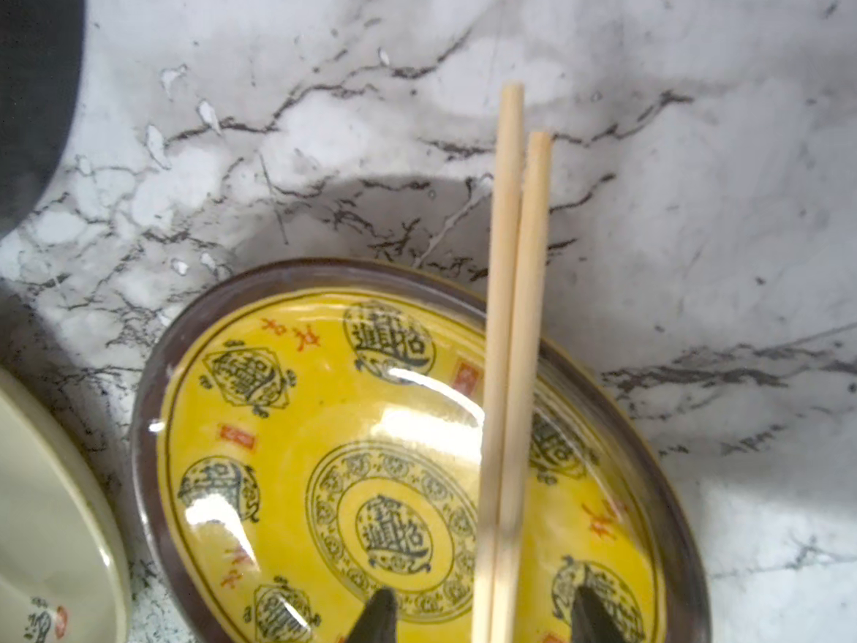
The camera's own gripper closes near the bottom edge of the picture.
To center the yellow plate @ [293, 409] on the tool axis, the gripper moves 52 mm left and 14 mm up.
The axial distance from the jaws to the yellow plate @ [293, 409] is 47 mm.
